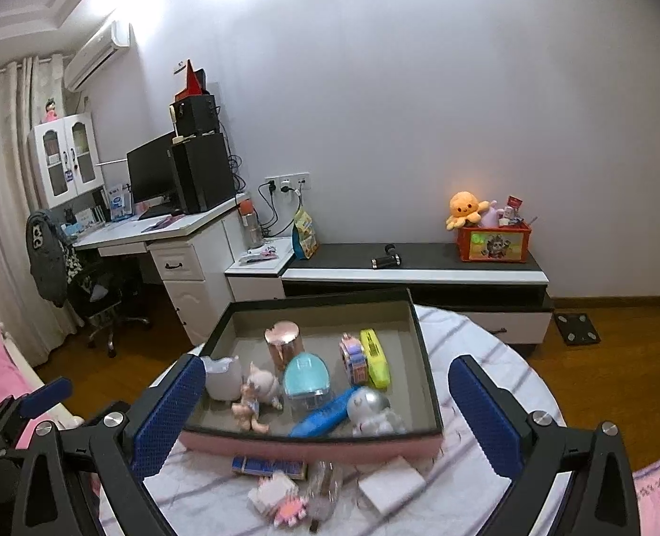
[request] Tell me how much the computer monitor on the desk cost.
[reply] The photo doesn't show what the monitor cost, so I can't tell.
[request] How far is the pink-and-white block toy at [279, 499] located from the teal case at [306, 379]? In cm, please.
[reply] 14.1
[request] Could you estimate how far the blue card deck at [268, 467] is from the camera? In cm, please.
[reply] 23.7
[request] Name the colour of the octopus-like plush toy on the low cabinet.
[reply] Orange-yellow
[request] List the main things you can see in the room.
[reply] There is a desk with a monitor and speakers, an office chair, a wall cabinet, an air conditioner, a low cabinet with plush toys, and a table holding an open box of small items.
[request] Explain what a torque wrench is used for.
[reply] A torque wrench is used to tighten a nut or bolt to a specific torque.
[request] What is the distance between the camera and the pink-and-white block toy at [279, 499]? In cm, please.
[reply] 19.5
